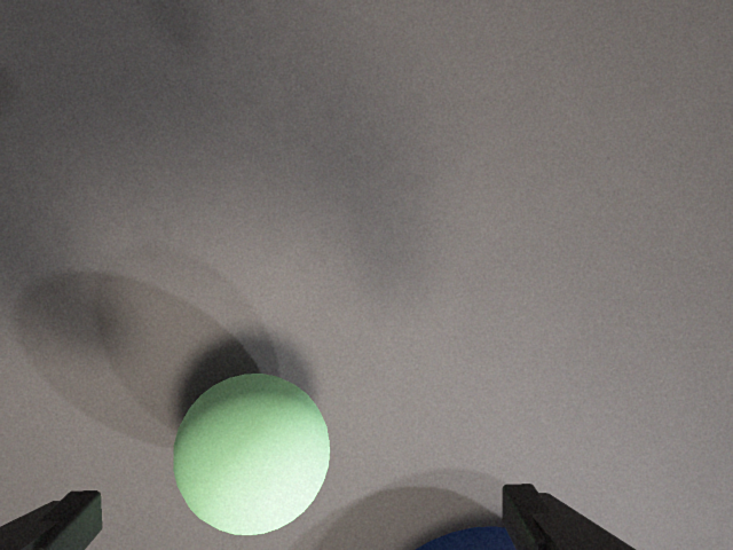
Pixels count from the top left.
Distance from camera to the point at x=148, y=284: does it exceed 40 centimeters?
no

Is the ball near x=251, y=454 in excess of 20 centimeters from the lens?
no

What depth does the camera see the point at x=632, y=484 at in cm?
around 22.3 centimeters

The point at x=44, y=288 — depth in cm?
around 14.3 centimeters

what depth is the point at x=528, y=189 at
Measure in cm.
around 18.2 centimeters

